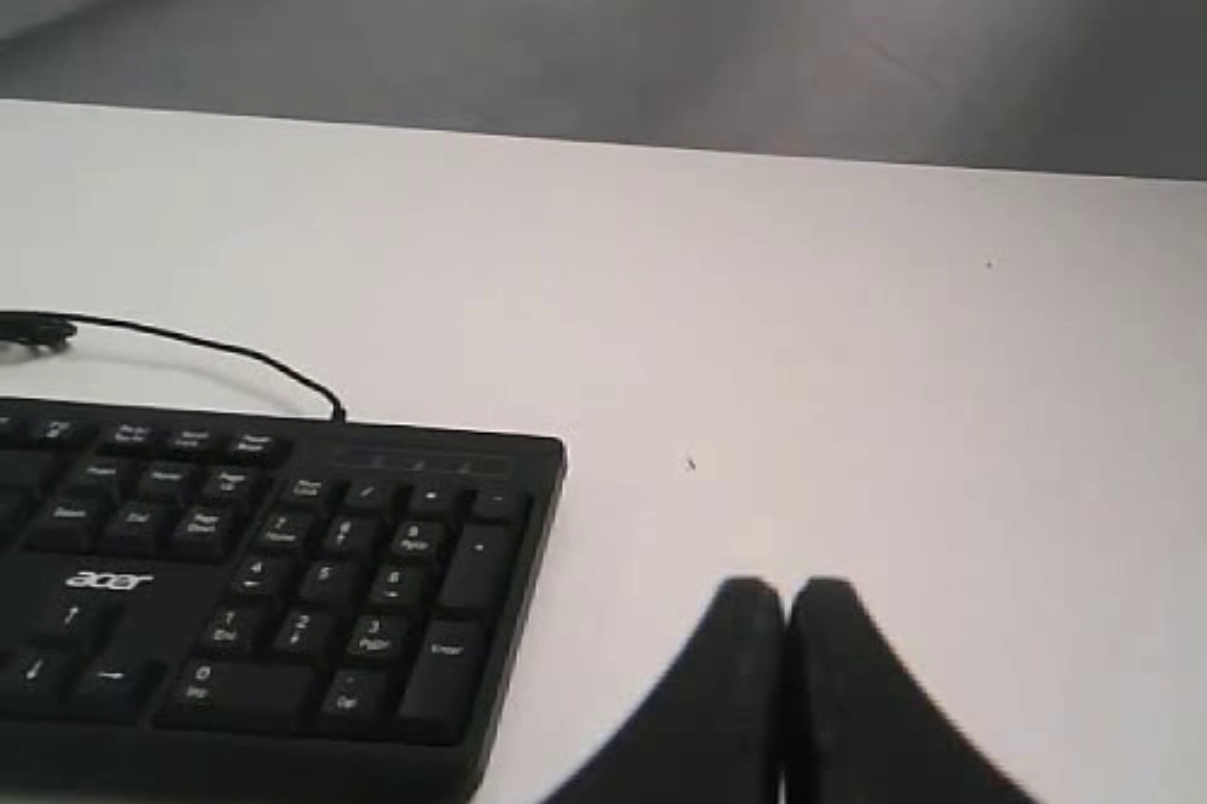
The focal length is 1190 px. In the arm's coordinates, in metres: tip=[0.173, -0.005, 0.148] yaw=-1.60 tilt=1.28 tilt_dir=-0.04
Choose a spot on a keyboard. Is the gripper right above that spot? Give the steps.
Keyboard: at (259, 612)
Spot straight below the gripper: below the picture
Offset right in the picture ≈ -0.129 m
Offset up in the picture ≈ 0.150 m
Picture right, in the arm's axes = (cos(yaw), sin(yaw)) = (cos(-1.60), sin(-1.60)) = (-0.029, -1.000)
Picture up, in the arm's axes = (-sin(yaw), cos(yaw)) = (1.000, -0.029)
Move = offset right × picture right + offset up × picture up = -0.129 × (-0.029, -1.000) + 0.150 × (1.000, -0.029) = (0.154, 0.125) m
Goal = tip + move = (0.173, -0.005) + (0.154, 0.125) = (0.327, 0.120) m
Distance to move = √(0.154² + 0.125²) = 0.198 m
Lined up (within 0.02 m)? 0.198 ≥ 0.02, so no
